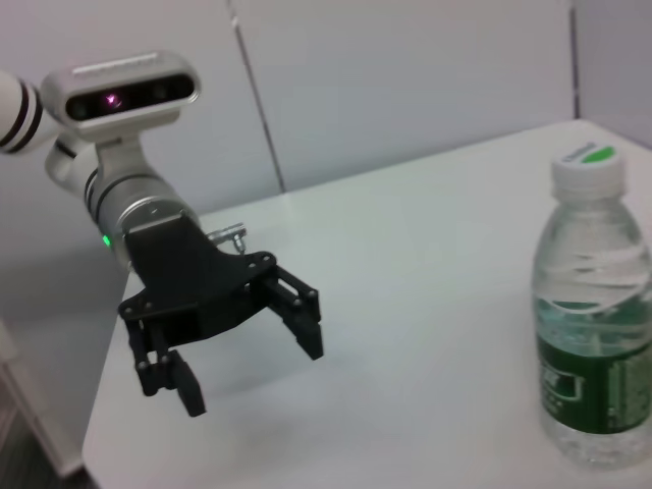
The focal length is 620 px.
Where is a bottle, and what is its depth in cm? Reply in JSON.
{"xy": [596, 346], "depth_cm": 30.4}
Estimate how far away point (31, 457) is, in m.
1.518
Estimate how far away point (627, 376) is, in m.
0.309
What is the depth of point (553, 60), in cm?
78.9
